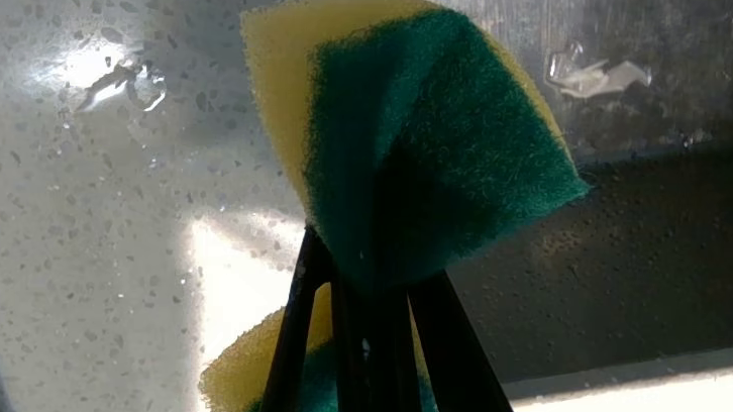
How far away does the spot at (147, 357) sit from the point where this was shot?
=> Approx. 23.6 centimeters
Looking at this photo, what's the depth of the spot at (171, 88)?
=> Approx. 20.2 centimeters
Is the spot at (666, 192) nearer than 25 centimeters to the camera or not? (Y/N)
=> N
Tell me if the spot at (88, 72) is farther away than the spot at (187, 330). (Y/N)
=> N
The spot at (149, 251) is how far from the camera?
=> Approx. 22.1 centimeters
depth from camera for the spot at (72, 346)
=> Approx. 22.8 centimeters
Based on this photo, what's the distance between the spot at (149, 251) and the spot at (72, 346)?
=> Approx. 4.9 centimeters
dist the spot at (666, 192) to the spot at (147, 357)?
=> Approx. 36.0 centimeters
